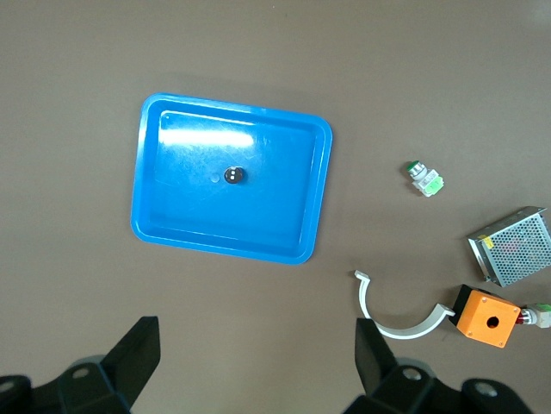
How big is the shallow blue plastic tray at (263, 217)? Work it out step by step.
Real span ~ 33.0 cm
Edge pixels: (136, 165), (322, 192)
Span in pixels = sqrt((322 - 136)**2 + (192 - 165)**2) = 188 px
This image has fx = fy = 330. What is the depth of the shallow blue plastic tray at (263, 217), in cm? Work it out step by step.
Distance = focal length * real span / span in pixels = 330 * 33.0 / 188 = 57.9 cm
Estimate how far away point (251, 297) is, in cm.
64.1
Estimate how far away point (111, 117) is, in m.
0.60
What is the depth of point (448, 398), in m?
0.10
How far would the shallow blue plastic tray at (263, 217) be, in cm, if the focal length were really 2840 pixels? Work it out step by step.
Distance = focal length * real span / span in pixels = 2840 * 33.0 / 188 = 498.5 cm
